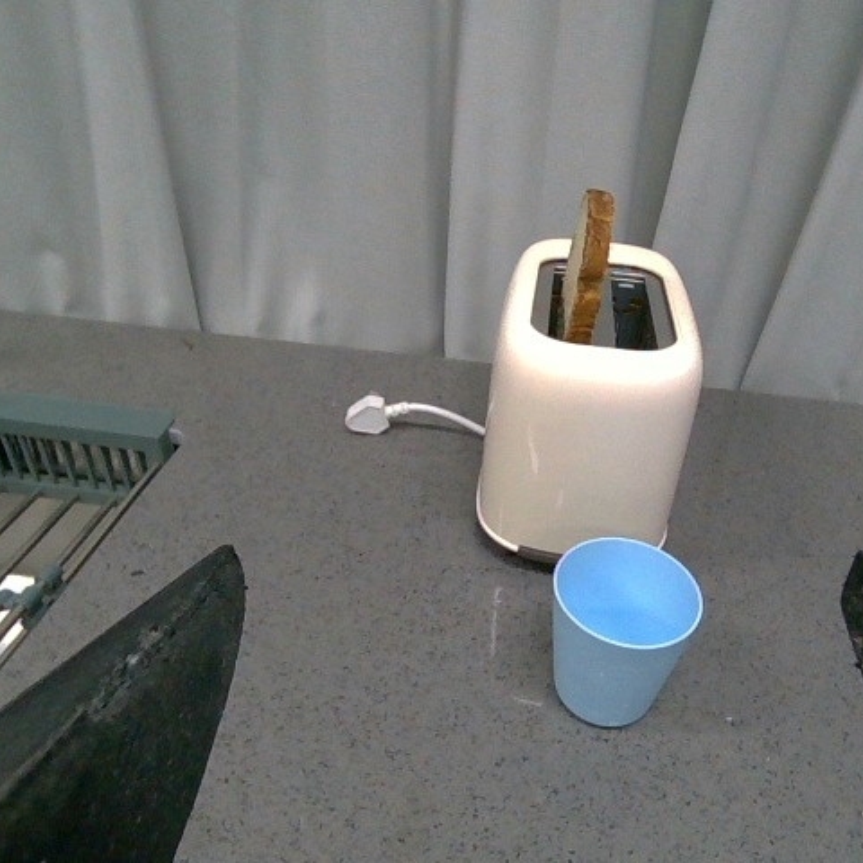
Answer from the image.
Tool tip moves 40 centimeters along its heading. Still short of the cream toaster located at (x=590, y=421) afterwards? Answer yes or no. no
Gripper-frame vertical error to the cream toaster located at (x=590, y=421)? down: 13.7 centimeters
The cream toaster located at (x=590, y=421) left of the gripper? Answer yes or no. no
